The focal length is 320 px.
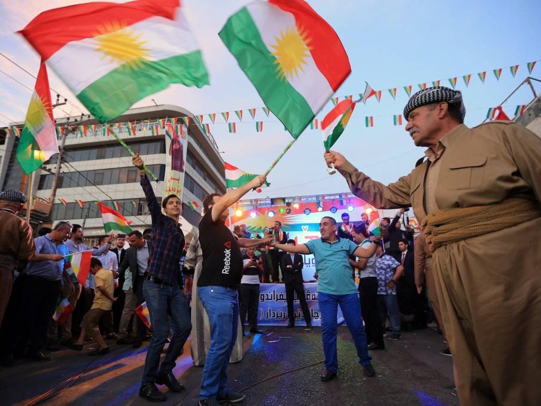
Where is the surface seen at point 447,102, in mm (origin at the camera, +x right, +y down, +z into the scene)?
(1097, -625, 2020)

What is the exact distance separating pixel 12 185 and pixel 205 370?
44.4 meters

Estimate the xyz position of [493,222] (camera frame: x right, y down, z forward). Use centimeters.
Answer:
(105, 9, 155)

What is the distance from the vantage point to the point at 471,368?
157cm

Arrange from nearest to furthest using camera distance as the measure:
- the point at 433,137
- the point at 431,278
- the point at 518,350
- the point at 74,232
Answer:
the point at 518,350 → the point at 433,137 → the point at 431,278 → the point at 74,232

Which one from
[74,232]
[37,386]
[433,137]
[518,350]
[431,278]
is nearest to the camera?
[518,350]

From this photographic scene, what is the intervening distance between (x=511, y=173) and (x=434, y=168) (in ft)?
1.51

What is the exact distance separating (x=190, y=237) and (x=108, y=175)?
3322 centimetres

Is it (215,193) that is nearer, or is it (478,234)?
(478,234)

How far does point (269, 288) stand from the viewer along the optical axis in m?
9.30

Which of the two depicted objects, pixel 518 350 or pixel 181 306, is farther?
pixel 181 306

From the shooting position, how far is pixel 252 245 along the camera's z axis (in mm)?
4436

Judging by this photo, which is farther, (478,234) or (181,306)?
(181,306)

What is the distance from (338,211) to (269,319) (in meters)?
7.37

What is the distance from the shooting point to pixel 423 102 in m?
2.08

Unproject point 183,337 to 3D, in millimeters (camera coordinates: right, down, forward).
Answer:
(-1027, 1590, 3767)

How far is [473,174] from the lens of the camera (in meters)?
1.64

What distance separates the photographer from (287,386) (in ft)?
12.7

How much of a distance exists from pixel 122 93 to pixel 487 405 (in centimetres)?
398

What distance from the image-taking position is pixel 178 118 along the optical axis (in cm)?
1310

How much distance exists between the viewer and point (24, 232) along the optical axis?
3.94 meters

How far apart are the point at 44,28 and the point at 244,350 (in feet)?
18.5

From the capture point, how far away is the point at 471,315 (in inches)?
62.3
